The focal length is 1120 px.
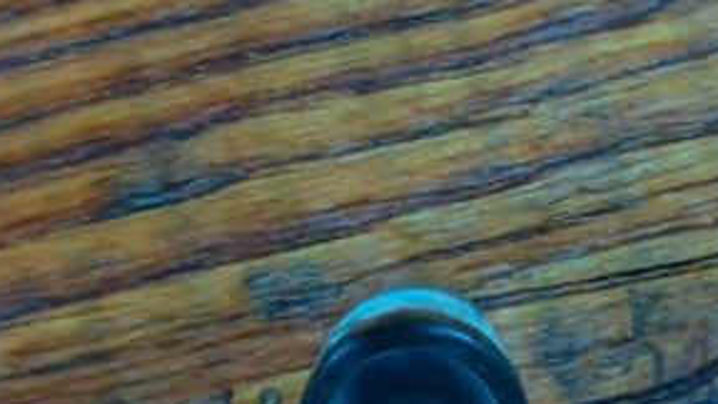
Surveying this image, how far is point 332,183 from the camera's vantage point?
0.417m

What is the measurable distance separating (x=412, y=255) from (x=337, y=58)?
7.8 cm

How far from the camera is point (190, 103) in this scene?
16.47 inches

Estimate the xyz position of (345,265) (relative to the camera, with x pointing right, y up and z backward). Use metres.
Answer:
(-0.005, -0.023, -0.417)

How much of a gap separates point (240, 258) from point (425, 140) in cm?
8.1

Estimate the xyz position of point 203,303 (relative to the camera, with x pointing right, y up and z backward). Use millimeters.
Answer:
(-57, -37, -419)

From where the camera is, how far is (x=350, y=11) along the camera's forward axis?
1.364 ft

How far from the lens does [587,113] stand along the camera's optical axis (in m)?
0.413

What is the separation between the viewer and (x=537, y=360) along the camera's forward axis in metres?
0.415

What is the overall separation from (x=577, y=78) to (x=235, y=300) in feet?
0.494

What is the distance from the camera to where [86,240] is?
421mm

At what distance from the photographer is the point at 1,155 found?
0.421 m

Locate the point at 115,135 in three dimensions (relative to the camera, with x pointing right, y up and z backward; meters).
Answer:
(-0.089, 0.024, -0.420)

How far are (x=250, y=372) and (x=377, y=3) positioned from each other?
0.472 feet

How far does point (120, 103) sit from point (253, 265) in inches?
3.03

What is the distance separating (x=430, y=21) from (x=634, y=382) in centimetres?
15.4

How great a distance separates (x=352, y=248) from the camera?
417 mm

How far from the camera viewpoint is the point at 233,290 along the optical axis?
1.374 ft
